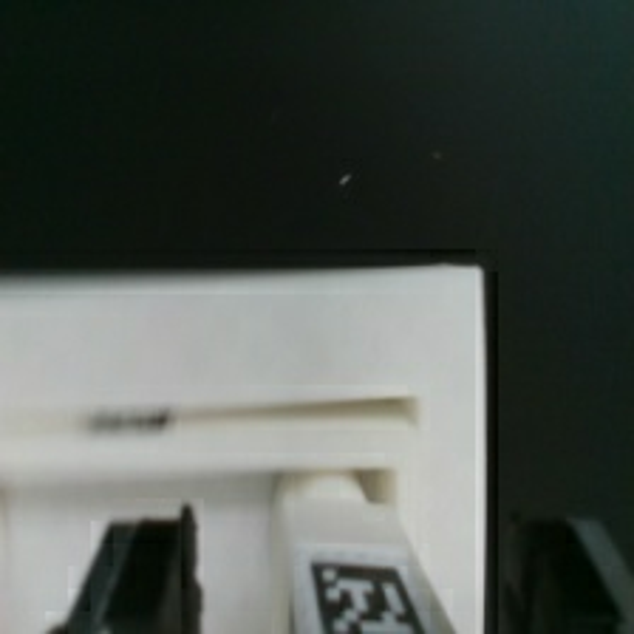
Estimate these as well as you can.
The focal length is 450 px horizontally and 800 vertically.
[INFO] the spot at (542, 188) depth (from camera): 15.8 cm
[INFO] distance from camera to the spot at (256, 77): 14.6 cm
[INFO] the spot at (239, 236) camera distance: 14.8 cm
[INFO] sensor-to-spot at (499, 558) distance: 16.3 cm
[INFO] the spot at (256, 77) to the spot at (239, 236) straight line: 3.0 cm
